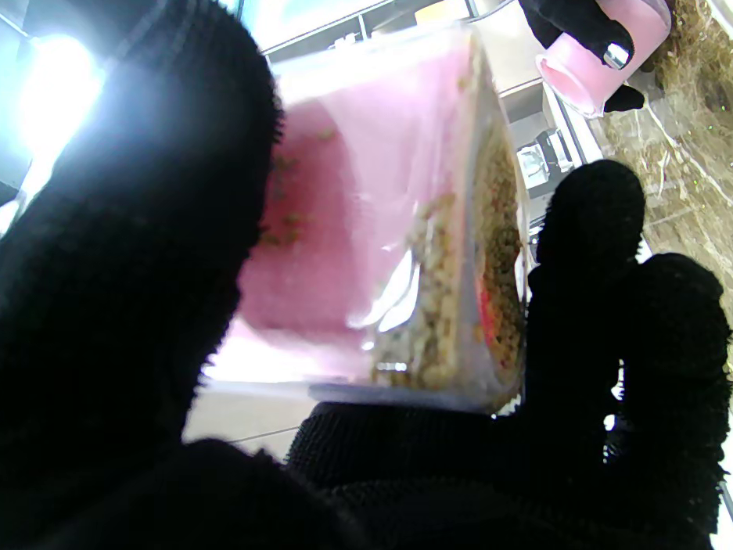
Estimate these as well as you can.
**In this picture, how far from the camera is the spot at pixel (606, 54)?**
278 mm

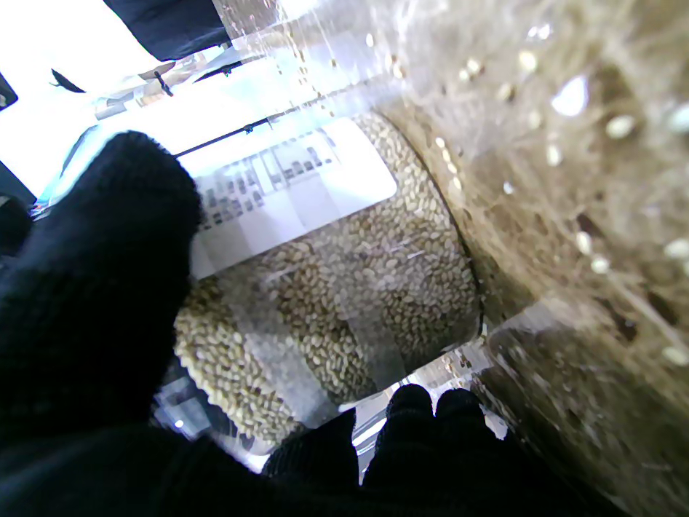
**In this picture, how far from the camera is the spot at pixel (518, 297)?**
81 mm

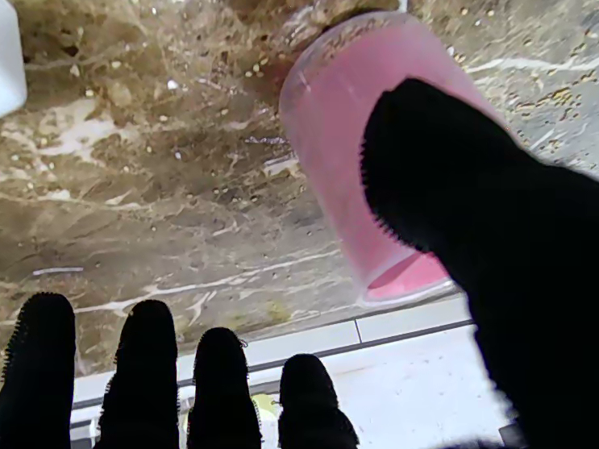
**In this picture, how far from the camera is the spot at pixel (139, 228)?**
212 mm

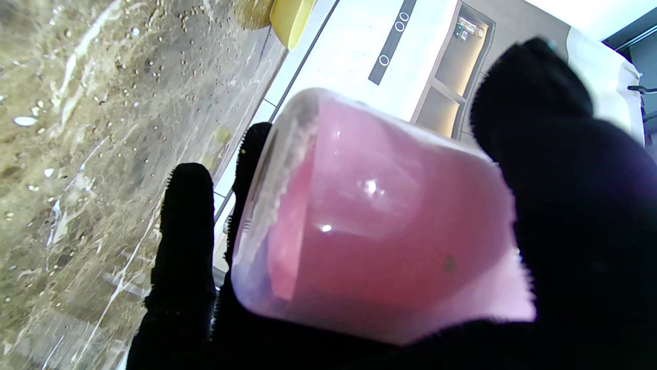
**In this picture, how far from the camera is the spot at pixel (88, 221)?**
191 mm

